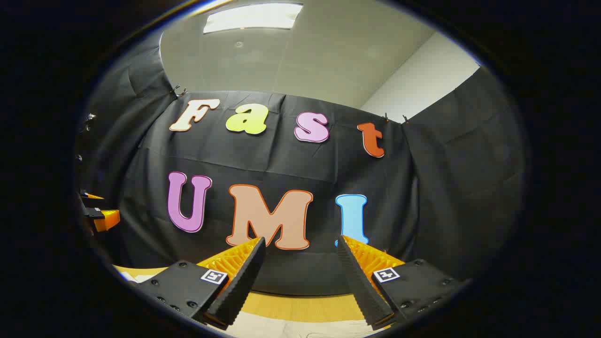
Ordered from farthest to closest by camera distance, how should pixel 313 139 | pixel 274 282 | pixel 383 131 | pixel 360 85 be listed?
1. pixel 360 85
2. pixel 383 131
3. pixel 313 139
4. pixel 274 282

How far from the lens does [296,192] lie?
646 mm

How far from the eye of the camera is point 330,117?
2.770ft

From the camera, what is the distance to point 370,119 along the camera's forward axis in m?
0.926

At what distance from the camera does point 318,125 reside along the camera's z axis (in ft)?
2.607

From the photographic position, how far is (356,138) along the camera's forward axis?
2.723 feet

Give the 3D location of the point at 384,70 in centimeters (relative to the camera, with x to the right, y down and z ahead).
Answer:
(112.8, -158.3, 134.5)

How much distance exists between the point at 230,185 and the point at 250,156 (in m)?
0.169

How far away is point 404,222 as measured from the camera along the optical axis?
2.331 feet

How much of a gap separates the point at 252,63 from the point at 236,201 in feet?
6.229

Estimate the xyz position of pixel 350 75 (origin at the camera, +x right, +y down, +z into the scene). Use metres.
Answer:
(0.657, -1.487, 1.561)

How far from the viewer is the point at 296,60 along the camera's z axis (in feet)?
4.459

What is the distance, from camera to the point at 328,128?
0.812 metres

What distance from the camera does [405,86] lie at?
1171 mm

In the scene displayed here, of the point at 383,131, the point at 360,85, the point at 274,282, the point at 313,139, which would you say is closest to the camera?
the point at 274,282

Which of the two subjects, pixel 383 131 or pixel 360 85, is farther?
pixel 360 85

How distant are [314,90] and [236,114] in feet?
5.326

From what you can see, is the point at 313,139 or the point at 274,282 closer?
the point at 274,282

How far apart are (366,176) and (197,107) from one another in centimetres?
105.5

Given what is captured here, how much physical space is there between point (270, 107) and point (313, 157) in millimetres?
412

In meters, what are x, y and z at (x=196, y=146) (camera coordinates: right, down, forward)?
(-0.491, -0.139, 0.574)

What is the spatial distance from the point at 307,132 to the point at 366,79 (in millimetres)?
1717

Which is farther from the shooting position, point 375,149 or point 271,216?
point 375,149
